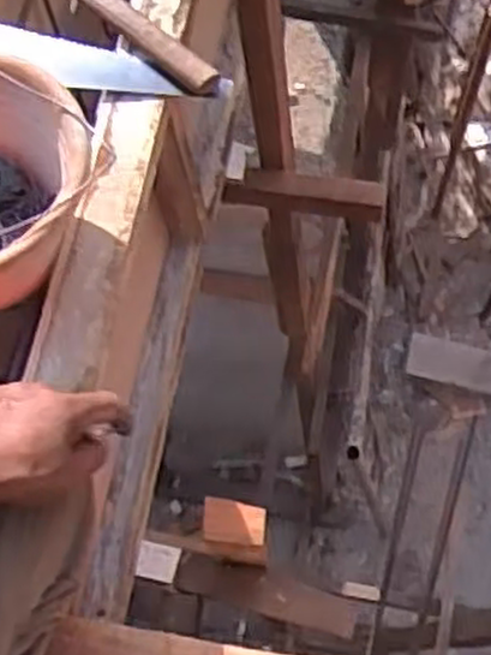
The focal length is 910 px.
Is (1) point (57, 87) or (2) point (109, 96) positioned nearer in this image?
(1) point (57, 87)

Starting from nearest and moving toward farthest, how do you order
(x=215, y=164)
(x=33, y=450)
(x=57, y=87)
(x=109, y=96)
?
(x=33, y=450) < (x=57, y=87) < (x=109, y=96) < (x=215, y=164)

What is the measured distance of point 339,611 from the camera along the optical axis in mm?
1142

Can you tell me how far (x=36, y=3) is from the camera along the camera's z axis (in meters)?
0.993

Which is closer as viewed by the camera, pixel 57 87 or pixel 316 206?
pixel 57 87

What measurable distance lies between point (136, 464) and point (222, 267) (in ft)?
3.910

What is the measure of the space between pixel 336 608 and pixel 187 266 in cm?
47.2

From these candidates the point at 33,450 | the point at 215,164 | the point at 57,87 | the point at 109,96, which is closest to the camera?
the point at 33,450

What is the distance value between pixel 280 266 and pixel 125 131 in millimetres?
854

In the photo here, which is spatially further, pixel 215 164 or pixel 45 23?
pixel 215 164

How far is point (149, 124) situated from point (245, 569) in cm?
57.3

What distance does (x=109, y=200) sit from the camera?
0.897m

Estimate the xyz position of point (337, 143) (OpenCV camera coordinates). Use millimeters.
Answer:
(209, -417, 2040)

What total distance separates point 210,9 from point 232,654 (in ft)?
2.934

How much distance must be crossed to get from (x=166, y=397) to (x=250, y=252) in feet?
3.519

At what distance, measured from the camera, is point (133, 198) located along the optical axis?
903 mm

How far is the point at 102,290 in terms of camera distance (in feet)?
2.832

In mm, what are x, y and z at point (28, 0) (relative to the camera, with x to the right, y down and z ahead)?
(-246, -369, 995)

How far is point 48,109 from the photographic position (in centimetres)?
84.6

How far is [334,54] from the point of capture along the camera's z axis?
2.092 meters

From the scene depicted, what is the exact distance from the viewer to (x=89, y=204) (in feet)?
2.940

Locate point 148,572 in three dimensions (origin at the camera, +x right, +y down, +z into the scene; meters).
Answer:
(-0.121, 0.301, 1.170)

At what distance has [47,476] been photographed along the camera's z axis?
632mm
